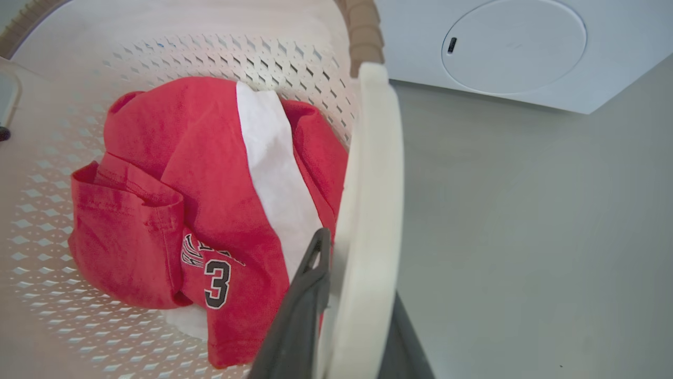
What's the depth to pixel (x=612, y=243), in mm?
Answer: approximately 194 millimetres
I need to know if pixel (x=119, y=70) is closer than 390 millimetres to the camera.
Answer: yes
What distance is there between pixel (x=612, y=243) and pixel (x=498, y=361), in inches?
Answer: approximately 5.2 inches
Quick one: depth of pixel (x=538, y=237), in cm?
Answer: approximately 21.1 centimetres
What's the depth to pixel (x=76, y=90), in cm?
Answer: approximately 18.3 centimetres
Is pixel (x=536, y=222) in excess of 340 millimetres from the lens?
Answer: no
